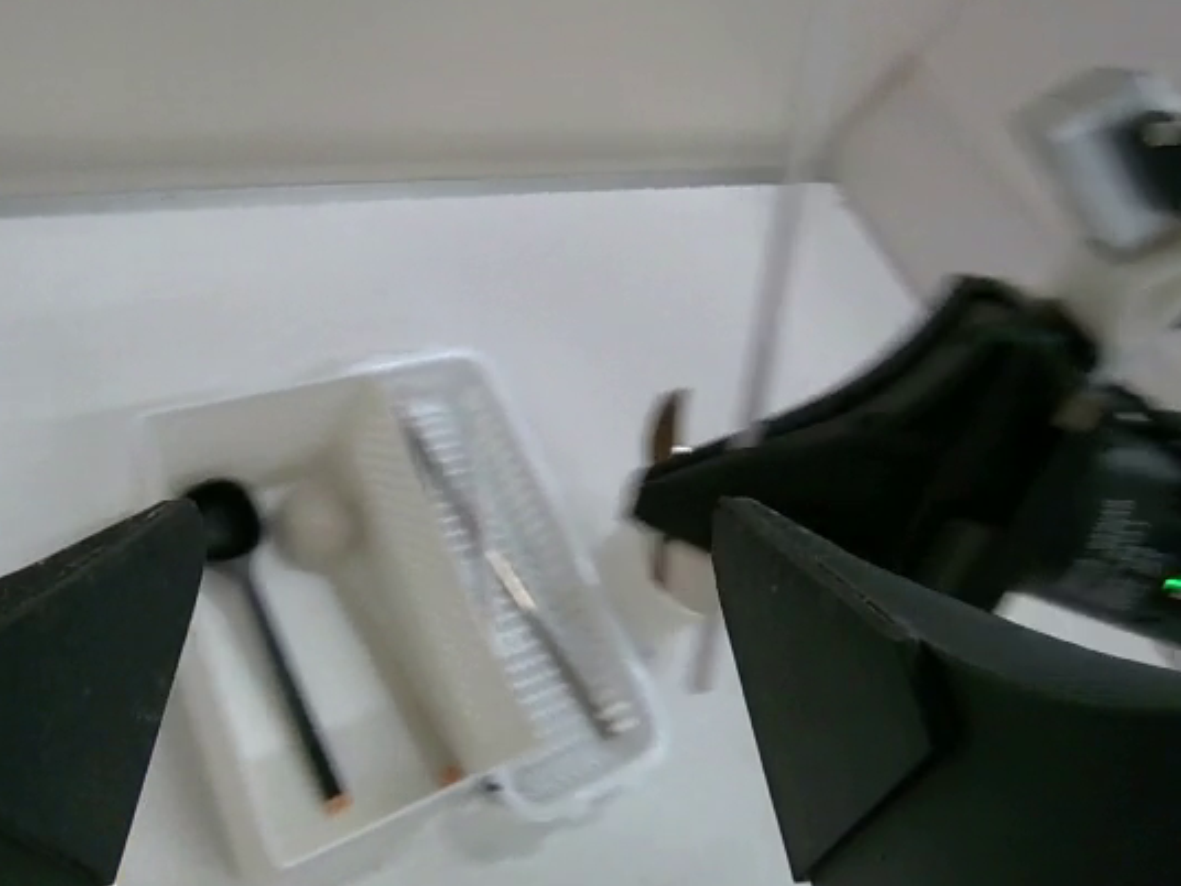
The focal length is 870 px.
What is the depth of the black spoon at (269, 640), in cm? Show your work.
Real span ≈ 17.7 cm
Edge pixels: (214, 478), (329, 814)
Apparent span = sqrt((329 - 214)^2 + (814 - 478)^2) = 355 px
Distance = focal length * real span / apparent span = 870 * 17.7 / 355 = 43.4 cm
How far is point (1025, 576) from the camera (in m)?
0.22
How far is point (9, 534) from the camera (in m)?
0.43
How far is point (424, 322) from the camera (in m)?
0.60
